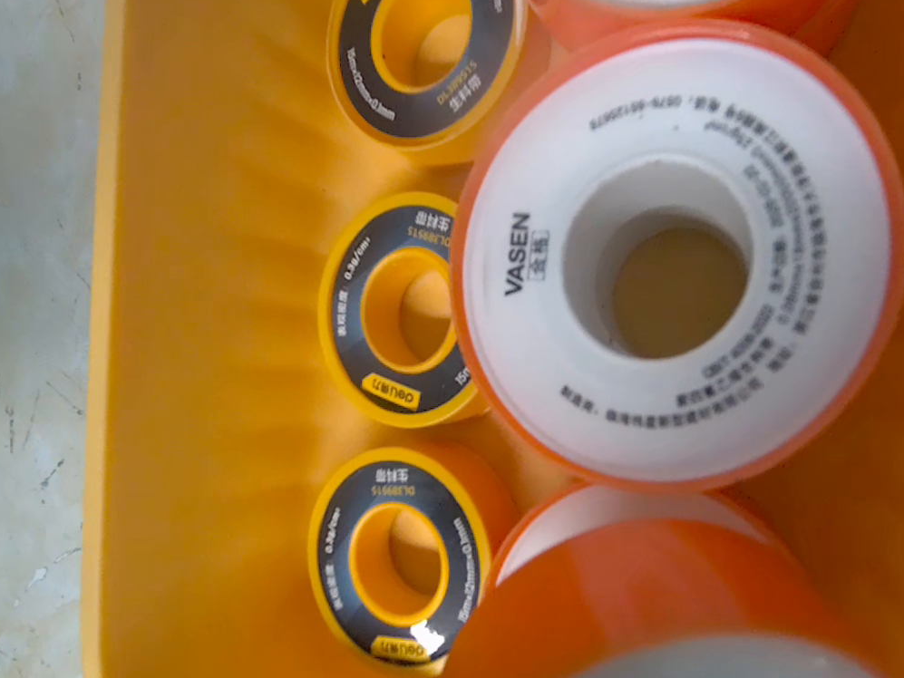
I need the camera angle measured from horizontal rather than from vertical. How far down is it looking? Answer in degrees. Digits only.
65
